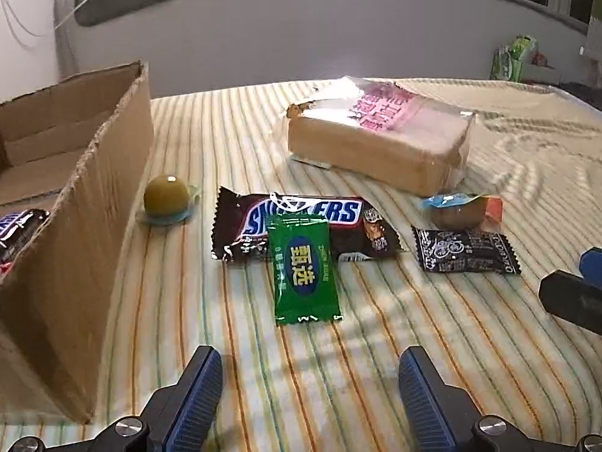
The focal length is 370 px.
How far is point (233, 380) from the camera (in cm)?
11.4
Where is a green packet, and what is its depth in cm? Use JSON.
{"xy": [305, 295], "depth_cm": 13.9}
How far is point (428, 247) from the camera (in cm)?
16.3
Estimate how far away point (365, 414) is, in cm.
10.7
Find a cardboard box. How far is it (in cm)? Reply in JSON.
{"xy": [16, 350], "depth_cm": 6.5}
